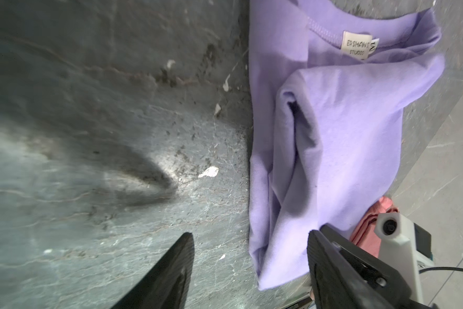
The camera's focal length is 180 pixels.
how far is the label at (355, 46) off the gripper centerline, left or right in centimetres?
right 7.9
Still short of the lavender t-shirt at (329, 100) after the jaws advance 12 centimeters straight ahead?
No
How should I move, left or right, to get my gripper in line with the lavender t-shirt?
right
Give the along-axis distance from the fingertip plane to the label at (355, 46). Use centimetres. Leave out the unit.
8.5
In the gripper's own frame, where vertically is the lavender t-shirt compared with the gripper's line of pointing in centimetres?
up 6.1
